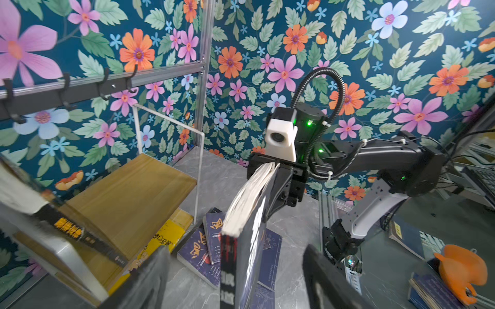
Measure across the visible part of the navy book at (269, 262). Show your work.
Real size ≈ 17.4 cm
Opposite edges: (266, 287), (274, 232)
Apparent size = √((274 − 266)² + (287 − 232)²) = 56 px
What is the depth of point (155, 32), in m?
0.521
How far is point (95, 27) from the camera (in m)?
0.378
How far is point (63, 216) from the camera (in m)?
0.174
